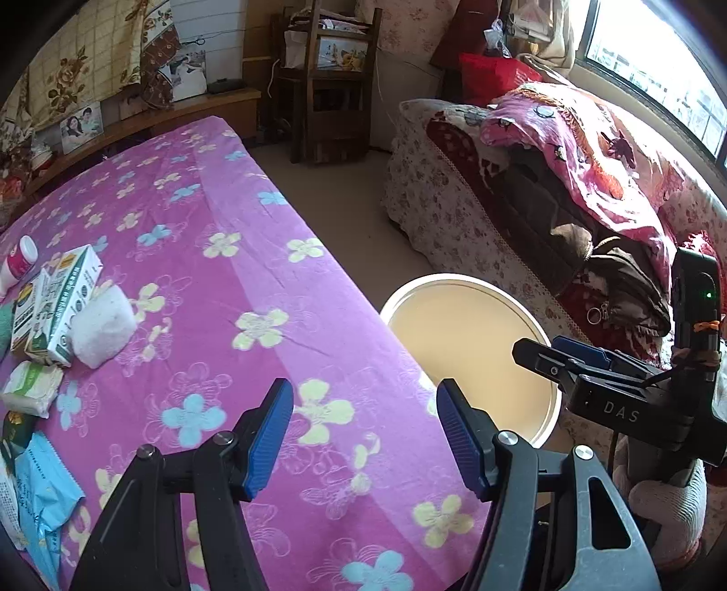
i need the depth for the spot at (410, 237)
Approximately 942 mm.

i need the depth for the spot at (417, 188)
Approximately 796 mm.

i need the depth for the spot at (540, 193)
Approximately 449 mm.

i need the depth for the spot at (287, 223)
Approximately 268 mm.

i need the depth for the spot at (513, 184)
Approximately 471 mm.

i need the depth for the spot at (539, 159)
Approximately 423 mm.

